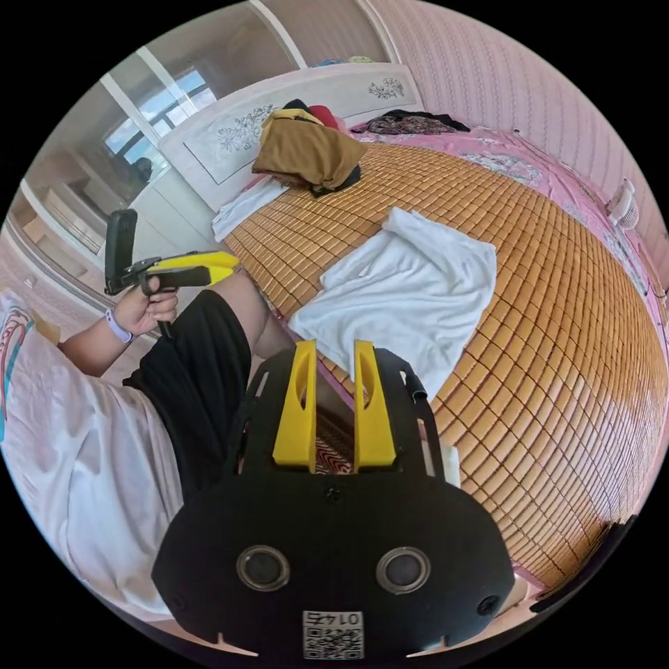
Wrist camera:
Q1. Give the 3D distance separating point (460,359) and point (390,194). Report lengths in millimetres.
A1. 428 mm

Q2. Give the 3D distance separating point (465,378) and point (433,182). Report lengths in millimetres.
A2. 507 mm

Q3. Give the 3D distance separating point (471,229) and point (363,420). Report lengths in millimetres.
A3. 443 mm

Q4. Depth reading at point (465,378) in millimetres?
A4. 223 mm

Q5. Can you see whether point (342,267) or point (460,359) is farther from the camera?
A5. point (342,267)

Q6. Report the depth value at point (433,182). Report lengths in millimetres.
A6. 385 mm

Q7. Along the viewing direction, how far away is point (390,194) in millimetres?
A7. 401 mm

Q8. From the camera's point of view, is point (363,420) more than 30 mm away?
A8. yep

